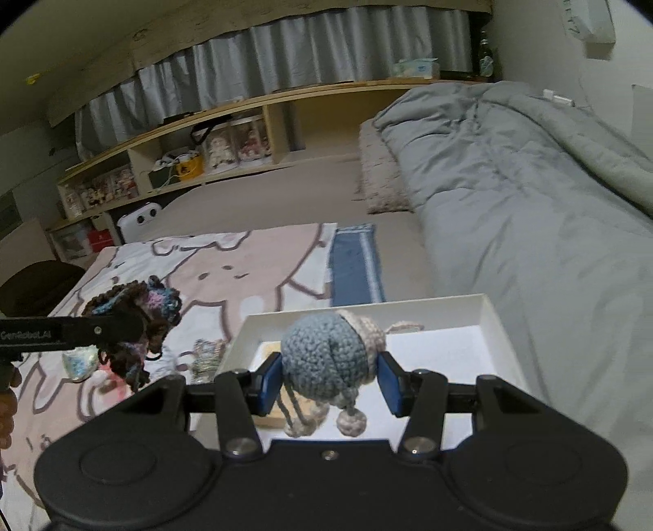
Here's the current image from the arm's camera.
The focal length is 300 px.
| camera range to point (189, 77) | 117 cm |
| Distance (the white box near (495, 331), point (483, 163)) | 39 cm |
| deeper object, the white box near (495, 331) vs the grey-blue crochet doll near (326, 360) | the white box |
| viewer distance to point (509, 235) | 37 cm |
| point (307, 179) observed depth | 99 cm |
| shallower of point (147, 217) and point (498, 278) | point (498, 278) |
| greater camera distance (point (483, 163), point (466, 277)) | point (483, 163) |
